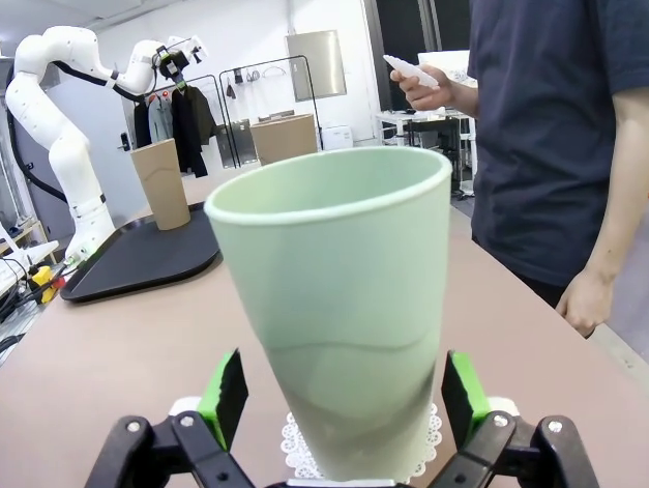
Estimate depth: point <470, 172>. No need to be exact.
~11ft
What's the straight distance from point <470, 172> over to point <210, 26>? No need to be exact.
~11ft
Point <118, 142> is less than 8ft from camera, true? Return a boolean.
False
Tell me: point <482, 181> or point <357, 414>, which is nearer the camera?
Point <357, 414>
distance point <118, 142> and point <335, 39>
No need to be exact.
~9ft
So how far away from us is point <335, 39> in this picture? No need to be exact.
~13ft
Which is nearer to us in this shot, point <314, 364> or point <210, 26>?
Point <314, 364>
Q: distance between point <482, 181> and point <314, 364>? No need to be exact.
~2ft
